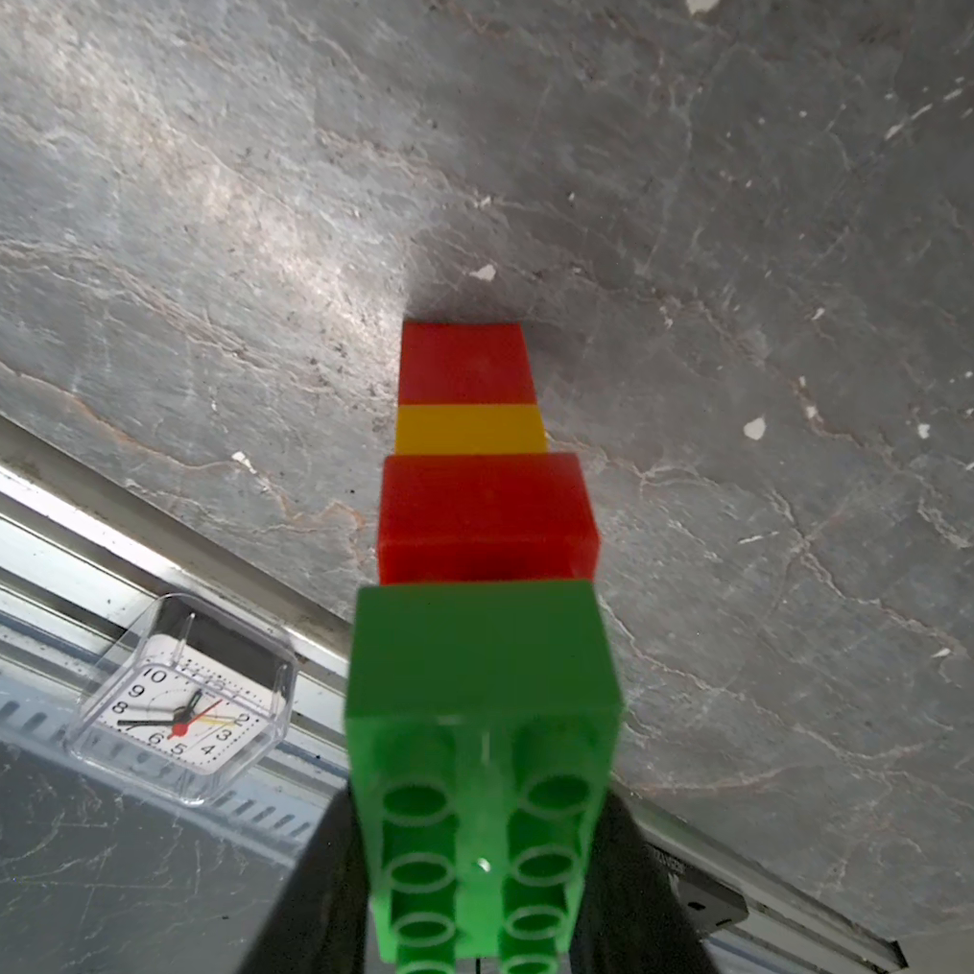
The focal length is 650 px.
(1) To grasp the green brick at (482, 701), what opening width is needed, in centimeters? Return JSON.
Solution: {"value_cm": 2.9}
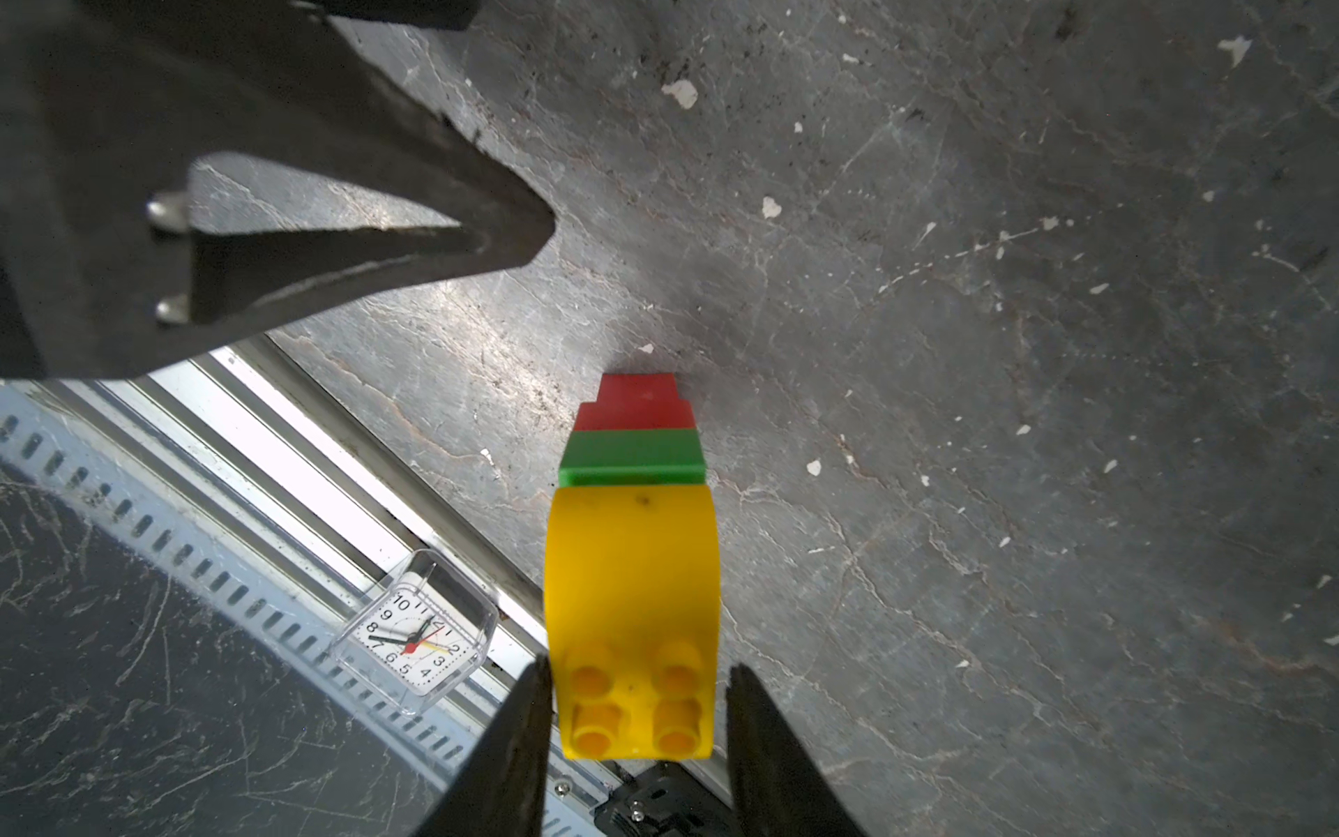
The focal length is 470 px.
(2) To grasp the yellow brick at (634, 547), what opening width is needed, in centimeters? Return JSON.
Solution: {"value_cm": 3.4}
